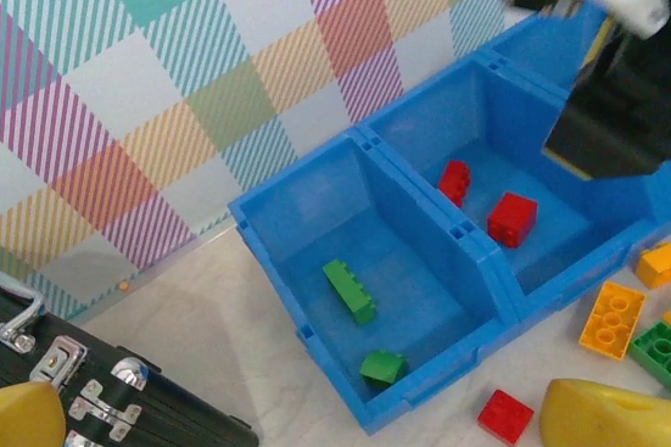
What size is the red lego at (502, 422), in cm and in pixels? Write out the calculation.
True span ≈ 3.2 cm
Opposite edges: (494, 435), (515, 401)
Apparent span = √((515 − 494)² + (435 − 401)²) = 40 px
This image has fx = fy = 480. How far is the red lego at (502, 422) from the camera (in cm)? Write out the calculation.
Distance from the camera = focal length × true span ÷ apparent span = 480 × 3.2 ÷ 40 = 38.4 cm
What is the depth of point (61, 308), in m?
0.63
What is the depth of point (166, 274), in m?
0.61
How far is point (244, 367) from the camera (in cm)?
49.6
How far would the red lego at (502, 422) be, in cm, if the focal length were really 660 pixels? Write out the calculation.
Distance from the camera = focal length × true span ÷ apparent span = 660 × 3.2 ÷ 40 = 52.8 cm
